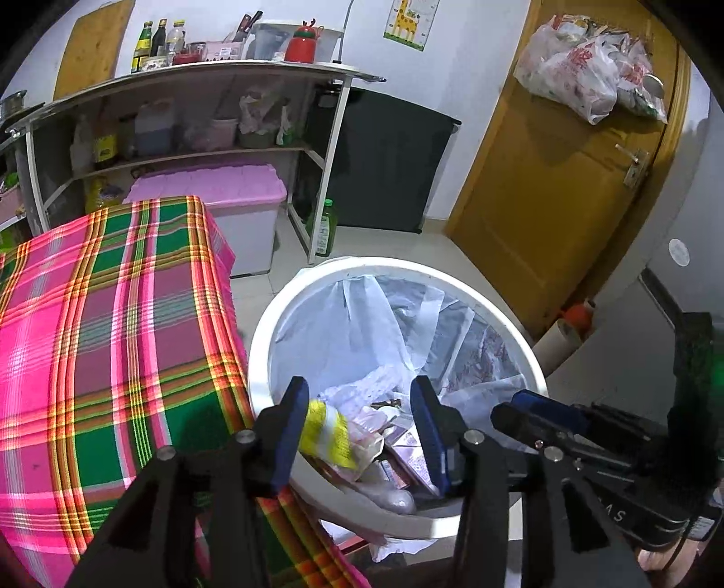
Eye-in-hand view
What's the z-distance of the spot at pixel [497, 226] from the camera? Answer in a sentence. -> The depth is 121cm.
Locate a white round trash bin and estimate the distance from the camera (centimetres). -> [521, 344], 23cm
How far back from the lens is the pink-lidded box? Tell me briefly. -> 68cm or so.
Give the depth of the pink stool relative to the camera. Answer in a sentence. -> I don't see any pink stool in this image.
What's the camera depth reading for the wooden door? Answer in a sentence. -> The depth is 81cm.
Please compute the straight-line distance between the spot at pixel [389, 277] and the spot at pixel [421, 474]. Tell me briefly. -> Somewhere around 19cm.
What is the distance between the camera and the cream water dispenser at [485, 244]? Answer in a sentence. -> The camera can't see the cream water dispenser from here.
